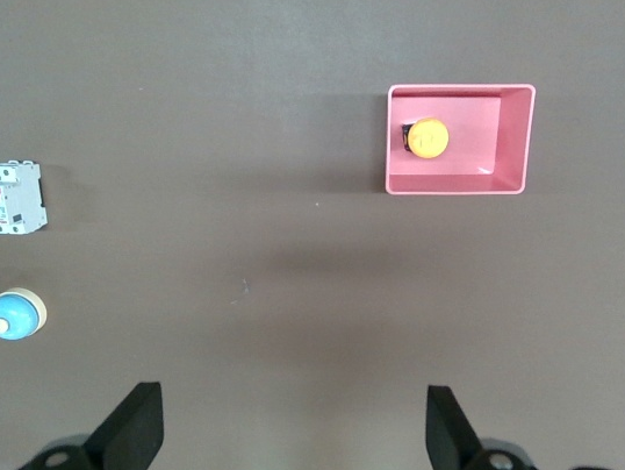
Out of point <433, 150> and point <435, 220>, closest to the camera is point <433, 150>.
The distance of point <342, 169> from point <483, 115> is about 6.8 inches.
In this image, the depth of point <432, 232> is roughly 21.5 inches.
